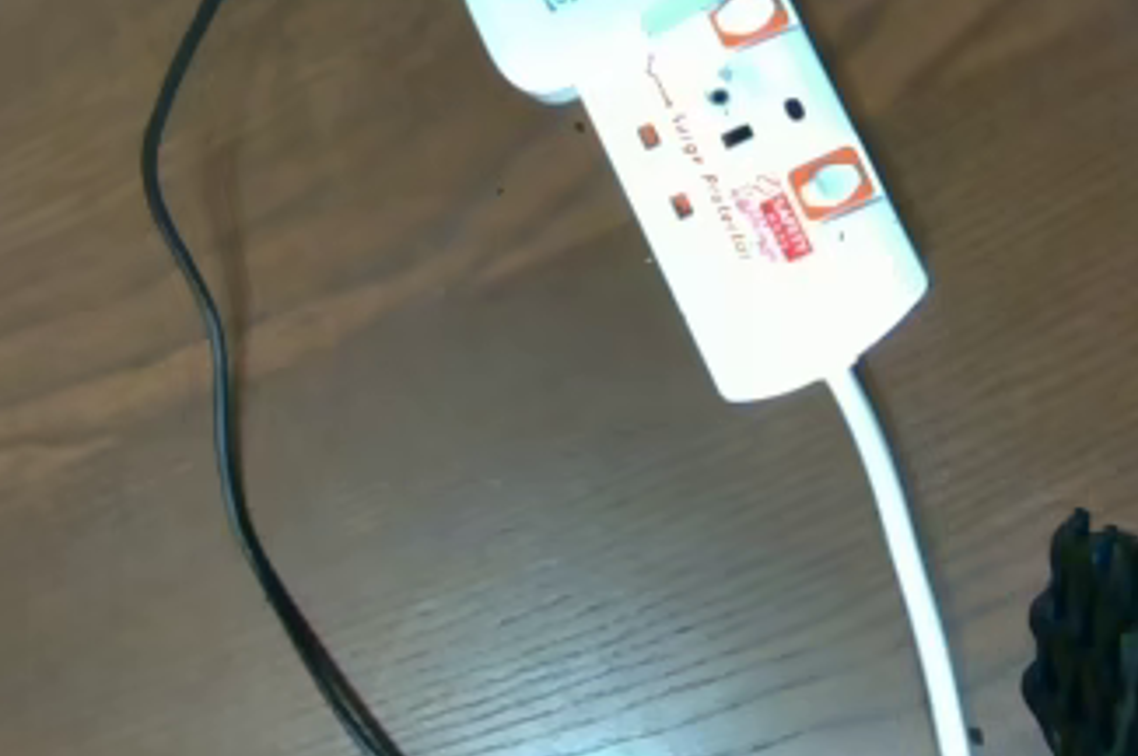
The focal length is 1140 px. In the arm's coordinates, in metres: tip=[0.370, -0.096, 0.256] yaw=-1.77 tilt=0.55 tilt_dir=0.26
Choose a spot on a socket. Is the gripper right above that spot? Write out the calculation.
Socket: pixel (730, 131)
Going straight down, the gripper lands at: (659, 426)
Error right in the image ≈ 0.022 m
Error up in the image ≈ 0.086 m
Image right, in the arm's axes = (cos(yaw), sin(yaw)) = (cos(-1.77), sin(-1.77)) = (-0.198, -0.980)
Image up, in the arm's axes = (-sin(yaw), cos(yaw)) = (0.980, -0.198)
Move = error right · image right + error up · image up = 0.022 · (-0.198, -0.980) + 0.086 · (0.980, -0.198) = (0.080, -0.039) m
New position = tip + move = (0.370, -0.096) + (0.080, -0.039) = (0.450, -0.135) m
Length of the move = √(0.080² + (-0.039)²) = 0.089 m
Lined up (within 0.02 m)? 0.089 ≥ 0.02, so no
